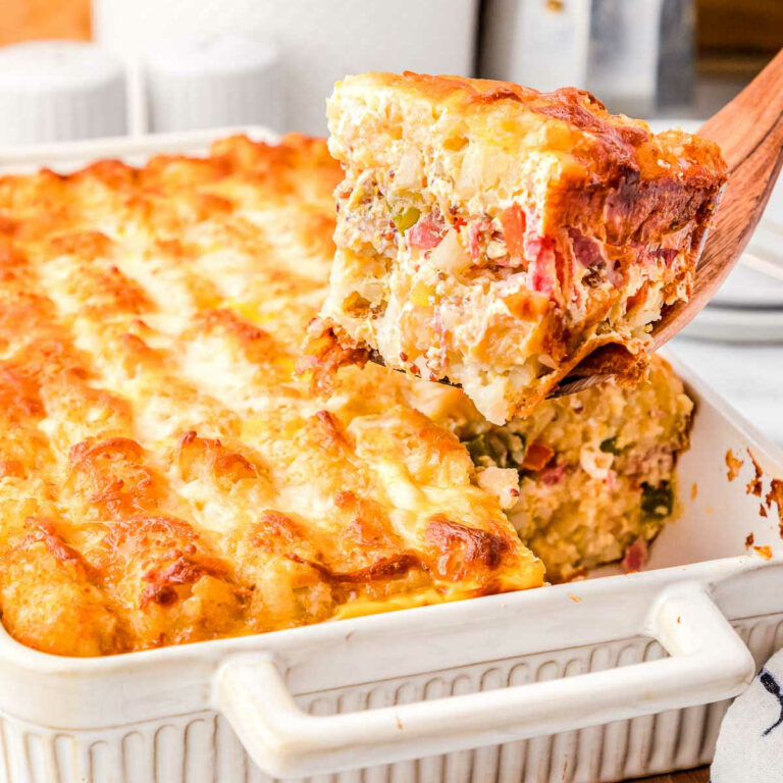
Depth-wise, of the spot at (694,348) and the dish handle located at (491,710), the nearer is the dish handle located at (491,710).
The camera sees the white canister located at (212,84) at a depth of 0.840 m.
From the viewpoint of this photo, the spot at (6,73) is 0.821 m away.
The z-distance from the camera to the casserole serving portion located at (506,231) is 0.443 m.
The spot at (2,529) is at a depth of 0.446 m.
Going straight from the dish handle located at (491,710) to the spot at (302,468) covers 0.101 m.
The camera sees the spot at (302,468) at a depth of 0.474 m.
